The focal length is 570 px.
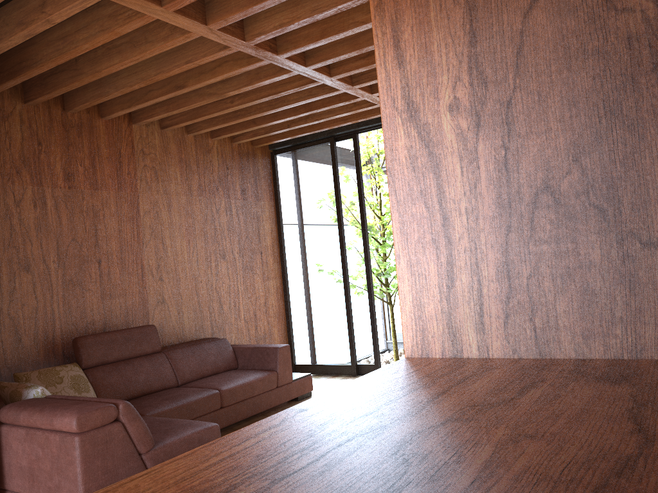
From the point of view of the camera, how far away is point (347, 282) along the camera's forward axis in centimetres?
536

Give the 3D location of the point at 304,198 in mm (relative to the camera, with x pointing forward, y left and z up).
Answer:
(5623, 336, 505)

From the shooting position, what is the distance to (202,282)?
486cm

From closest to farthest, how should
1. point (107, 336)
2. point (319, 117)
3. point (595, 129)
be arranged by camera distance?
point (595, 129) < point (107, 336) < point (319, 117)

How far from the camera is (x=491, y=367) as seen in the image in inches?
27.7

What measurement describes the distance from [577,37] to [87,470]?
240cm

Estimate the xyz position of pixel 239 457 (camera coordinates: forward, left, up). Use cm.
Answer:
(45, 8, -17)

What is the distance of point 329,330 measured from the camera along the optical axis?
5506mm

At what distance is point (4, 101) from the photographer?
3.60 metres

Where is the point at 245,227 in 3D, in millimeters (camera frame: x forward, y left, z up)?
(5386, 875, 210)

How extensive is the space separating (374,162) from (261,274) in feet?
5.77

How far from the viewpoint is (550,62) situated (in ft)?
2.34

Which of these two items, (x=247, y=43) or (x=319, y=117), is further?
(x=319, y=117)

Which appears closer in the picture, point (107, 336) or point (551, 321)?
point (551, 321)

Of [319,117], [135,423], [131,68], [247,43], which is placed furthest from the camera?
[319,117]

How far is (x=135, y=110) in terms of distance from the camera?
4383 mm

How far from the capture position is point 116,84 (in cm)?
363

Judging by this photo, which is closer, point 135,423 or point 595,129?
point 595,129

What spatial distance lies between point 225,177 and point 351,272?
4.81 feet

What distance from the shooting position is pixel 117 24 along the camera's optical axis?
275 cm

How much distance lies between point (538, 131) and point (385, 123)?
0.73ft

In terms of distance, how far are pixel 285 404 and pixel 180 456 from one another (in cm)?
419

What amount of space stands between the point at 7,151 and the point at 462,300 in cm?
365
